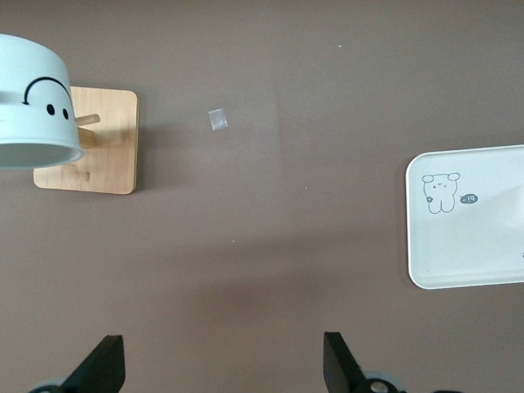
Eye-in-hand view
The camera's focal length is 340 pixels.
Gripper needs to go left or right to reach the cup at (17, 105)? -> left
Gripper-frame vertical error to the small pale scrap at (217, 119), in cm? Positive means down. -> -17.6
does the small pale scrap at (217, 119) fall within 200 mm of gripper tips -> No.
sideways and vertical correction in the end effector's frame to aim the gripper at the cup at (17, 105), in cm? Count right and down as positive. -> (-16.1, -13.5)
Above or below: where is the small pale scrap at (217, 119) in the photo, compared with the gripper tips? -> Above.
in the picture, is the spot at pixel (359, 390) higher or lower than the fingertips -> Lower.
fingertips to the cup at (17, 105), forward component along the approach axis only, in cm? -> 9.8
